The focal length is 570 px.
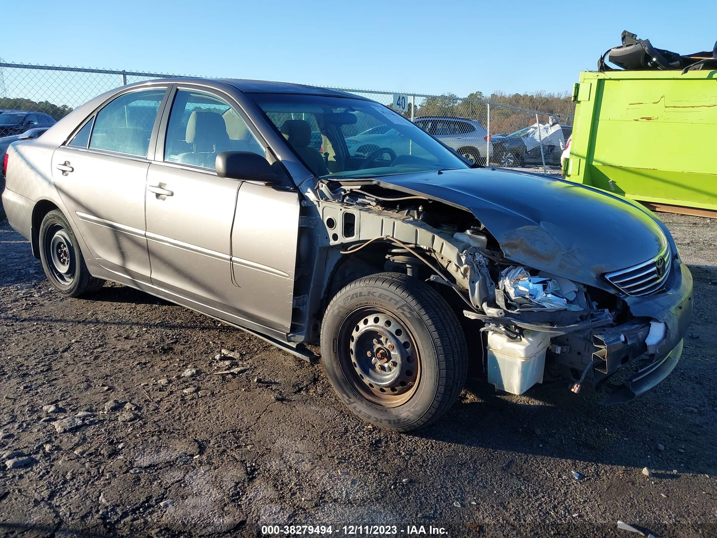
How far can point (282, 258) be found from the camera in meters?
3.21

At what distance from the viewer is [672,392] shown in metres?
3.55

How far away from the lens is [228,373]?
369cm

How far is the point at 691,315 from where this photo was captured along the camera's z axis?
3203 millimetres

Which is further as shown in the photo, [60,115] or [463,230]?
[60,115]

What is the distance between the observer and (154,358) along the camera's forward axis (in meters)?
3.90

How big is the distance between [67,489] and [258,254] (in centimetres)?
150

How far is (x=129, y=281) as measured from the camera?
172 inches

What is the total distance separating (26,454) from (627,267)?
10.2ft

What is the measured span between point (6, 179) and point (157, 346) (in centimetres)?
254

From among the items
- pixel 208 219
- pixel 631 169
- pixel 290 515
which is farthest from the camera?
pixel 631 169

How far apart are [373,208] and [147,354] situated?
2.02m

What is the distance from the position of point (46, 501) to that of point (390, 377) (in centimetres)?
164

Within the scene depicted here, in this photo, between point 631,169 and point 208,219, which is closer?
point 208,219

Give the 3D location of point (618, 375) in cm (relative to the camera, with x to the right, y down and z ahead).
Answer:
(171, 70, 376)

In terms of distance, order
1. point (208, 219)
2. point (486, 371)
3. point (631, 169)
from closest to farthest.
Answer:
point (486, 371)
point (208, 219)
point (631, 169)

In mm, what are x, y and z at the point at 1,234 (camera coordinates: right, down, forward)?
(-4953, -473, 7914)

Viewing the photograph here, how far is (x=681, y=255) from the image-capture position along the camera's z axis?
676 cm

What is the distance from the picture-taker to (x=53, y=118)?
941 centimetres

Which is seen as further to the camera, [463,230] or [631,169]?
[631,169]

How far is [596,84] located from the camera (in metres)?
9.05

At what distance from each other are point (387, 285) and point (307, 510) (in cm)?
111

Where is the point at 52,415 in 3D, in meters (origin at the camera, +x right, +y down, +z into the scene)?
(-1.67, 0.80, 3.11)
